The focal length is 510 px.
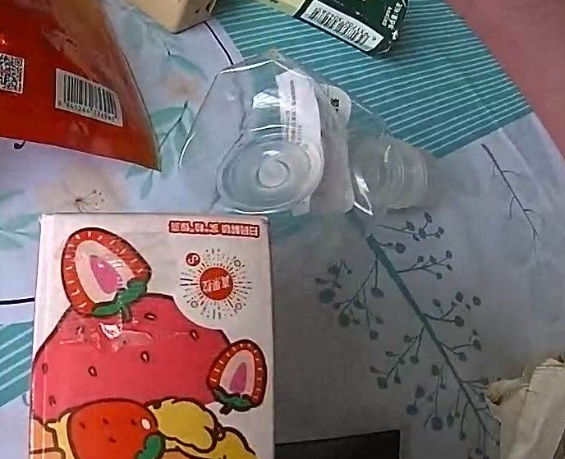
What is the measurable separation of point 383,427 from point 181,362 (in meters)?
0.118

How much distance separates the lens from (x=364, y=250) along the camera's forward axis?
0.214m

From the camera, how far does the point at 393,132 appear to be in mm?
257

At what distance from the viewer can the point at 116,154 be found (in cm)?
16.8

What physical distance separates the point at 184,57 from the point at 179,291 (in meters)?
0.150

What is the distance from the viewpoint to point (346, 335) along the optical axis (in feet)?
0.635

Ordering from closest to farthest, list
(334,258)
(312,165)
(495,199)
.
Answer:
(312,165), (334,258), (495,199)

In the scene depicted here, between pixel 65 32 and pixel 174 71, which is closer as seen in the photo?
pixel 65 32

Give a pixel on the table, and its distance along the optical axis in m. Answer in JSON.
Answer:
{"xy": [514, 240], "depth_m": 0.271}

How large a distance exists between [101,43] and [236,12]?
0.083 m

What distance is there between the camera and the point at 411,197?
215 millimetres

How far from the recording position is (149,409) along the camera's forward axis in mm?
93

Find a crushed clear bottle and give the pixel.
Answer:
[276,158]

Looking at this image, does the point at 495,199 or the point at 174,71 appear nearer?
the point at 174,71

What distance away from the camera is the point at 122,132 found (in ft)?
0.567

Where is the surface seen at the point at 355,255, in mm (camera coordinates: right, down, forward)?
(30, 10, 211)

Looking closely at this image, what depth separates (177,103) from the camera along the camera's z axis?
0.677 ft

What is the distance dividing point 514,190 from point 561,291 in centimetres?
6.6

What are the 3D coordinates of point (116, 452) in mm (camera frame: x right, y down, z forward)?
(-32, 43, 88)
